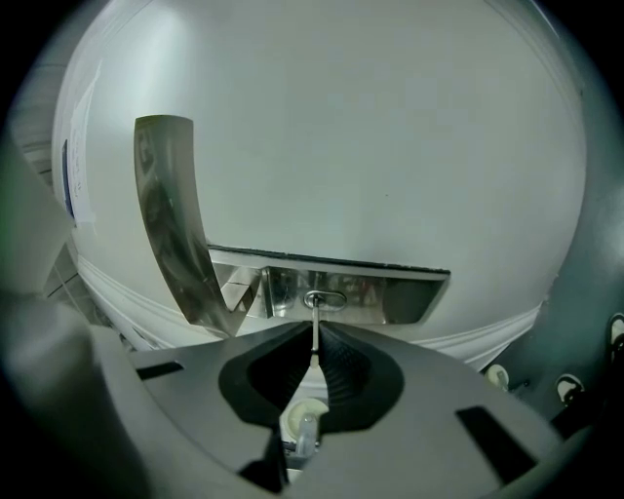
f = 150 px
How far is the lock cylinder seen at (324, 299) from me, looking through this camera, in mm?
125

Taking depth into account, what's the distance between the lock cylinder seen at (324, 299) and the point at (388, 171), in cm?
11

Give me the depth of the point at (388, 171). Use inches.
4

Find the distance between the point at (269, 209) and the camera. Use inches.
4

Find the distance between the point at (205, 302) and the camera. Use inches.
3

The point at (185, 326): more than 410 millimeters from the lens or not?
No.

